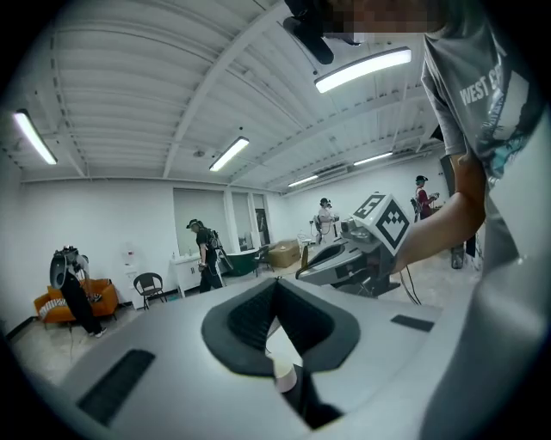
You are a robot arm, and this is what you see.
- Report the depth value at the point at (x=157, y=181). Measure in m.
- 2.405 m
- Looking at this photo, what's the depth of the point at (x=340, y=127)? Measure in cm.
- 216.5 cm
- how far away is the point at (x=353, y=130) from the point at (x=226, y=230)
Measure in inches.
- 167.0 in
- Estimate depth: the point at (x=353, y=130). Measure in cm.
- 223.6 cm
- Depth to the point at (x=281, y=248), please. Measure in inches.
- 141.5 in
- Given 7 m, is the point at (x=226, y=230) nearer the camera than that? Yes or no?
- Yes
